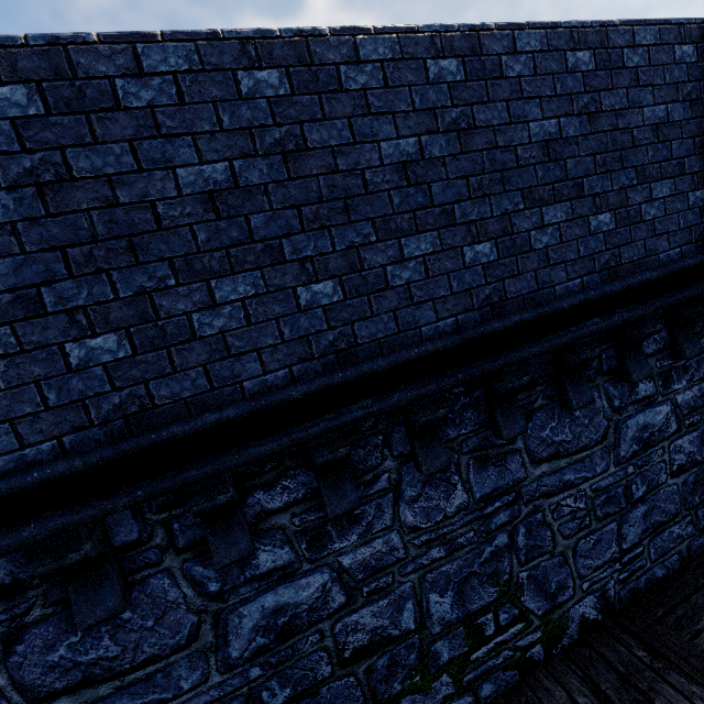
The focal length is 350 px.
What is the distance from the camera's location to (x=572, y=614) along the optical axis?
4543mm

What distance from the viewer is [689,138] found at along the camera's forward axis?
384cm

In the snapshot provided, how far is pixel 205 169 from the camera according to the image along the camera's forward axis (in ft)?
7.80

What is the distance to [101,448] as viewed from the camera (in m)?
2.28

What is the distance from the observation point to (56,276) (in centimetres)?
217

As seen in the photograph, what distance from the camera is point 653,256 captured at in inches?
150

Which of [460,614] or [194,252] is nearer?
[194,252]

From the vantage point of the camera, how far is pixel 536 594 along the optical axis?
4.32 m

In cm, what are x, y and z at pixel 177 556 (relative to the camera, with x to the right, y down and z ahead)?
(-148, 173, 298)

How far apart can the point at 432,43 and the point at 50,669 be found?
5794 mm

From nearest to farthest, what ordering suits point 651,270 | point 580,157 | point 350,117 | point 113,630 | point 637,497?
point 350,117 < point 113,630 < point 580,157 < point 651,270 < point 637,497

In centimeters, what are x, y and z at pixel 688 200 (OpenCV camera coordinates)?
(373, -168, 391)

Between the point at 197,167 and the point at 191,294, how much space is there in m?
0.84

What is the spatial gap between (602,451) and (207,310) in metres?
4.92

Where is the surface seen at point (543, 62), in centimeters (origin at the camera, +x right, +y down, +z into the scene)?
(173, -261, 317)

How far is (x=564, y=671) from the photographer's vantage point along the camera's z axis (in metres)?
4.30

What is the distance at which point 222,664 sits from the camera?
317 centimetres

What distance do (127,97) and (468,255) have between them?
269 cm

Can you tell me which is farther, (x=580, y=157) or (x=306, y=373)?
(x=580, y=157)

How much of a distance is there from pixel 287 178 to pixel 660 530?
660 cm

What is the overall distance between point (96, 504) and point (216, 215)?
214cm

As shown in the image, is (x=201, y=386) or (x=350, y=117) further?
(x=350, y=117)

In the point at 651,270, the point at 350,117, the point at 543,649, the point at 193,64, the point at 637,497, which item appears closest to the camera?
the point at 193,64
